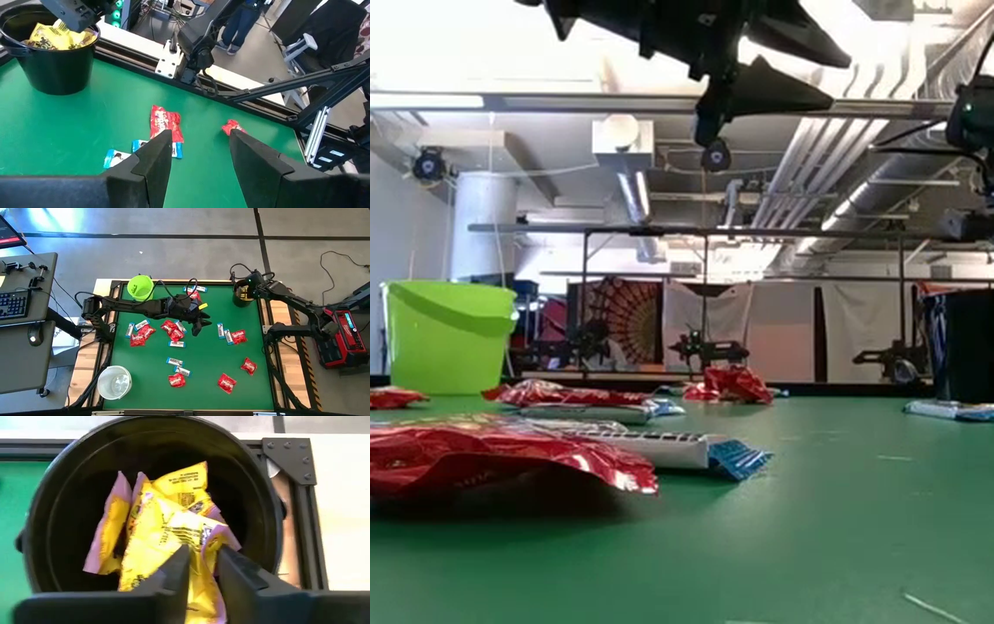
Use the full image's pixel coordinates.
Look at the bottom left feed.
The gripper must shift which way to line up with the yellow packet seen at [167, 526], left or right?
left
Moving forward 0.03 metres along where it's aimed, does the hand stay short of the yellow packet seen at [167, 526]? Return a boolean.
False
